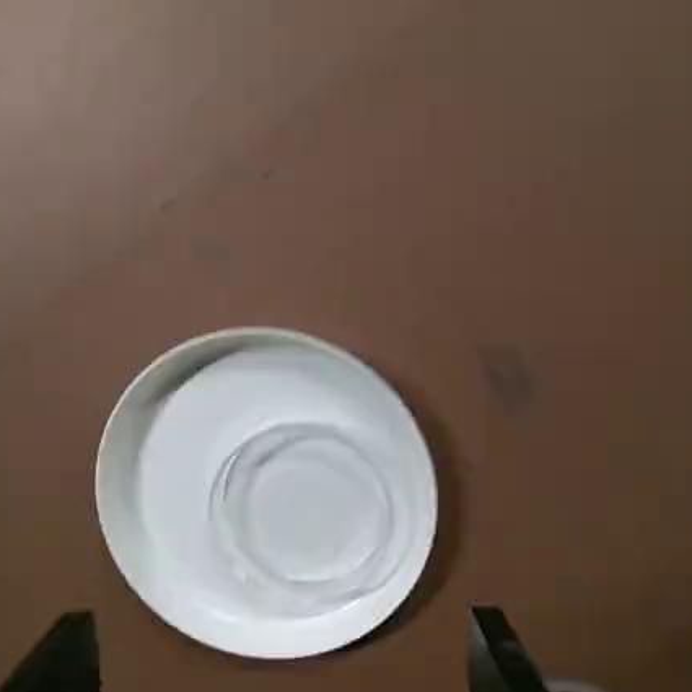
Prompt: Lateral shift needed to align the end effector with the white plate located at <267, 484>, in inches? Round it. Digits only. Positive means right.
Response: -1

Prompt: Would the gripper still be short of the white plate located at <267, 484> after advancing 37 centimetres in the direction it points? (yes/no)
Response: no

